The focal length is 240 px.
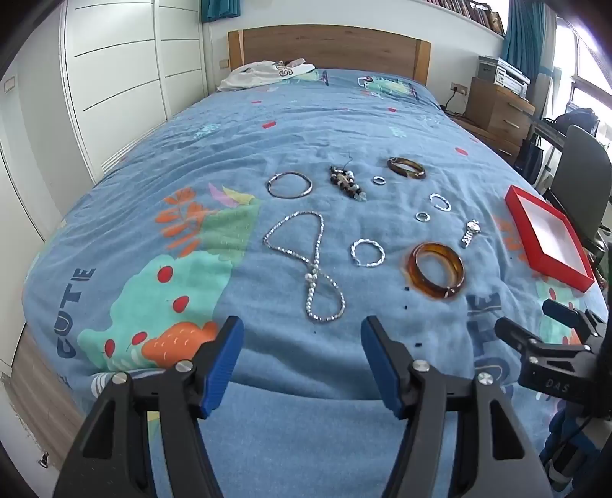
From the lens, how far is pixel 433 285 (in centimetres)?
22.5

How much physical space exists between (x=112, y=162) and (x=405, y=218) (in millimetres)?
1273

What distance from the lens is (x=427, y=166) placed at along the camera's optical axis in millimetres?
401

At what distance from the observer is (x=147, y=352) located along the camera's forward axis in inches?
6.89

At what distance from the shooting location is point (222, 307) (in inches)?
8.49

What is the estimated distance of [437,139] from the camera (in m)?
0.56

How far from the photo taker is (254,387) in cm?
16.8

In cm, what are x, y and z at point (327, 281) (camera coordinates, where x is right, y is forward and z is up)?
(2.6, 24.1, -2.4)

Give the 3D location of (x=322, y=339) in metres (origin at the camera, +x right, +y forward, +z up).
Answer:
(0.017, 0.197, -0.071)

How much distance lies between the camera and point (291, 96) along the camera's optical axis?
2.777 feet

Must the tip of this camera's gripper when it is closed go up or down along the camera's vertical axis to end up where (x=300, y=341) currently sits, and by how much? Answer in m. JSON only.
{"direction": "down", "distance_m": 0.037}

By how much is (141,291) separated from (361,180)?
357mm

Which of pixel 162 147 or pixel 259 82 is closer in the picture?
pixel 162 147

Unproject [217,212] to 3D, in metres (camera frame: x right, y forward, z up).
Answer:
(-0.120, 0.309, 0.063)

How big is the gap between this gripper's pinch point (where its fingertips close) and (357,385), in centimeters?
9.2

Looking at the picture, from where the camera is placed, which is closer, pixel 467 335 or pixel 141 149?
pixel 467 335

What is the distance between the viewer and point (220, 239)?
0.911ft

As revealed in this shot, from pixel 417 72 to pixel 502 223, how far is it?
1762mm

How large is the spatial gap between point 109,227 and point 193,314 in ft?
0.90

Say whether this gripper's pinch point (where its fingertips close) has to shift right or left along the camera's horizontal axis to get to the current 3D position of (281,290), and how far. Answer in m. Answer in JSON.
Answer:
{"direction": "left", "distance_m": 0.021}

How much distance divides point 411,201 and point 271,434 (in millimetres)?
342

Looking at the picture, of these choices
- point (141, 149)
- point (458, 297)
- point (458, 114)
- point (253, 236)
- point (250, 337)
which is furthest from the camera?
point (458, 114)

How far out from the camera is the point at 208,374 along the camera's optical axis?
71 mm

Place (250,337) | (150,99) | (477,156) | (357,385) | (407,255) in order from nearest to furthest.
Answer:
(357,385), (250,337), (407,255), (477,156), (150,99)

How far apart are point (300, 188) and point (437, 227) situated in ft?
0.69

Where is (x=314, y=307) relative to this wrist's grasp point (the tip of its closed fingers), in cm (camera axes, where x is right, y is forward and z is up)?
(1.1, 9.1, -1.2)
